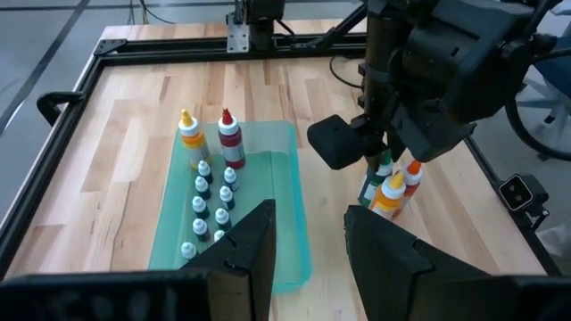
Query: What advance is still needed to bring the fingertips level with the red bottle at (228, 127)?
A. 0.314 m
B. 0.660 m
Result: A
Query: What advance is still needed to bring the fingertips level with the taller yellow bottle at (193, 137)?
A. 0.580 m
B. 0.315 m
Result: B
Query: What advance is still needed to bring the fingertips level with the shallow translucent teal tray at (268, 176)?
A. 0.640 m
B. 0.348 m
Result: B
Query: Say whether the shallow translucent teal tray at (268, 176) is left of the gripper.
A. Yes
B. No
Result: A
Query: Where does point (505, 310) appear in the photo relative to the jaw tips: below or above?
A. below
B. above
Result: A
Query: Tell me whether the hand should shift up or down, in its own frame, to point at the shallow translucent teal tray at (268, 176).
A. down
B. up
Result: A
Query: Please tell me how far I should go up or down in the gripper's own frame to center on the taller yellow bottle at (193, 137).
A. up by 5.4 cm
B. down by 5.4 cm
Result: B
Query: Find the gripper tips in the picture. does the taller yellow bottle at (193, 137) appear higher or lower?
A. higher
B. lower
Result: A
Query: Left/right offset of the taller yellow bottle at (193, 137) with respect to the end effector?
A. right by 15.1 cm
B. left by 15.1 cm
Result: B
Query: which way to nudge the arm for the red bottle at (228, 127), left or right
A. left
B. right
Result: A
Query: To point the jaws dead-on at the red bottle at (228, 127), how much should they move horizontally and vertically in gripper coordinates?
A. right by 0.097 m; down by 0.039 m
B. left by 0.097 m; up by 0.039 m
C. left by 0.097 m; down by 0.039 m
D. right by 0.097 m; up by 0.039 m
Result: C
